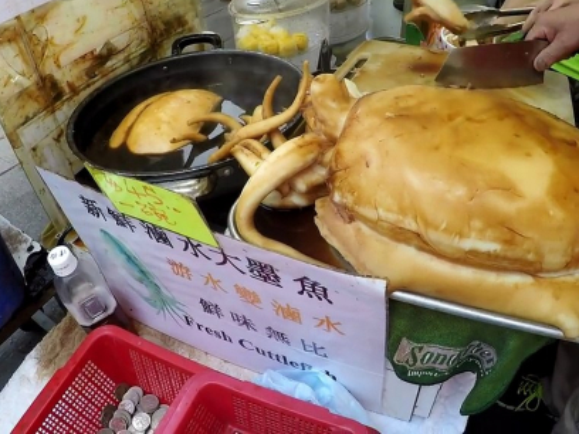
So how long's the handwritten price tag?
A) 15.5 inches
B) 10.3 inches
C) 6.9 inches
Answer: C
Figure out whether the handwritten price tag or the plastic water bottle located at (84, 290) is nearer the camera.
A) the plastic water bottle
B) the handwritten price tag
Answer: B
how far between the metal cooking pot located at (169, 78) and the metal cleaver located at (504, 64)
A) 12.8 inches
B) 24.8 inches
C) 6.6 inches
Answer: B
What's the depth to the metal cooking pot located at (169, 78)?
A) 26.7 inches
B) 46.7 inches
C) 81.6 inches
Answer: B
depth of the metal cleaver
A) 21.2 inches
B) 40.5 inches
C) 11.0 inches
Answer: B
